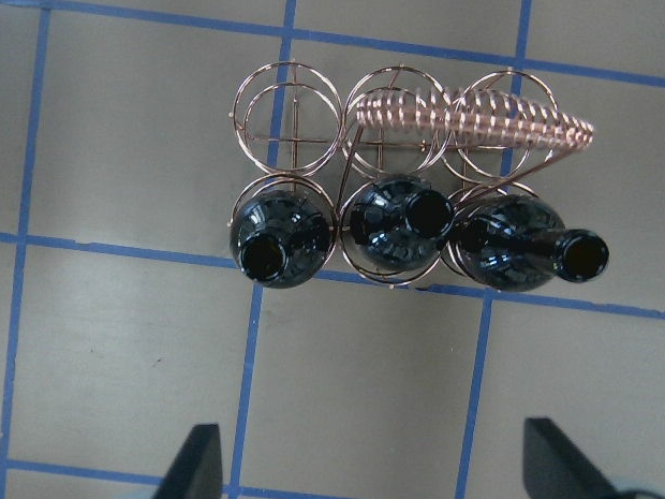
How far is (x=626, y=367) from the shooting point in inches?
20.52

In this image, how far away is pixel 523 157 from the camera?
499 mm

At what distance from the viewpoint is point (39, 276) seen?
1.676 feet

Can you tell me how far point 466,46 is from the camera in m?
0.50

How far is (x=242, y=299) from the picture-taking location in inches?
20.23

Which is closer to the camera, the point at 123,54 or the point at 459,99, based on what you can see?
the point at 459,99

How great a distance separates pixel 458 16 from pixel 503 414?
41.4 centimetres

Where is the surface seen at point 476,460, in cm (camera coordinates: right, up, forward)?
(15.3, -22.4, 52.6)

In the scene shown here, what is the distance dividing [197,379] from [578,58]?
513mm

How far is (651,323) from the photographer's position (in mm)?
519

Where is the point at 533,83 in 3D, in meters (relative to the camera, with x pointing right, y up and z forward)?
(0.205, 0.170, 0.502)

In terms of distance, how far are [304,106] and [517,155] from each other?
0.732 feet

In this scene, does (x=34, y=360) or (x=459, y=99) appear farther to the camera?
(x=34, y=360)

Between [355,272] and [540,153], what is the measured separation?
22.4 centimetres

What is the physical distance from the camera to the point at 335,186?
19.94 inches

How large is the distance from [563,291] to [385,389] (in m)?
0.21

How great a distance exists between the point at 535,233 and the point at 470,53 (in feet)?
0.89

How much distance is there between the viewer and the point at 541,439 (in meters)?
0.13

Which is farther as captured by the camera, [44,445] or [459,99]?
[44,445]

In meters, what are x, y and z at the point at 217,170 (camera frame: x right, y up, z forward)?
(-0.118, 0.081, 0.506)

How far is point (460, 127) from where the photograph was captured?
0.612ft
